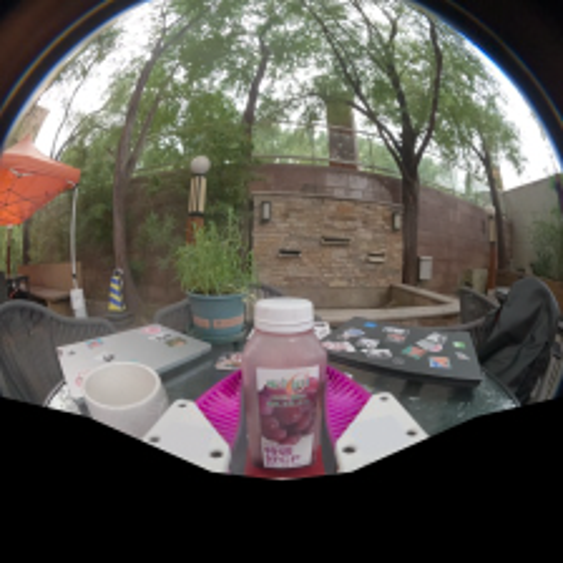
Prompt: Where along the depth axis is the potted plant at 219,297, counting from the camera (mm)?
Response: 459 millimeters.

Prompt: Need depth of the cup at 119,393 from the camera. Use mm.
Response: 152 millimeters.

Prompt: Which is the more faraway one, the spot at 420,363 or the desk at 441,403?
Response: The spot at 420,363.

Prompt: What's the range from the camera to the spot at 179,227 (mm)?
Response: 2701 millimeters.

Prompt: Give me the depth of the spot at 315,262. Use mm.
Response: 3204 millimeters.

